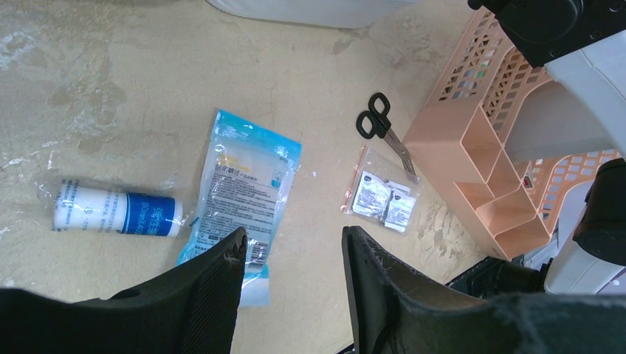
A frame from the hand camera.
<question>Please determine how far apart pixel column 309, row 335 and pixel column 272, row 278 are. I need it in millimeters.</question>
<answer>Looks like 93 millimeters.</answer>
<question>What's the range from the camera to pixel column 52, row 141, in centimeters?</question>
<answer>Roughly 22.7 centimeters.</answer>
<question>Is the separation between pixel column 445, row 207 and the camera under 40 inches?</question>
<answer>Yep</answer>
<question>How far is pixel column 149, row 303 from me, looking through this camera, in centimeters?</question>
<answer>Approximately 6.2 centimeters.</answer>
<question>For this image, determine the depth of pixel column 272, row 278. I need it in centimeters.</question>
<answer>The depth is 33.8 centimeters.</answer>
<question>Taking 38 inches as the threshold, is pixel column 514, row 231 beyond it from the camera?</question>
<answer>Nope</answer>
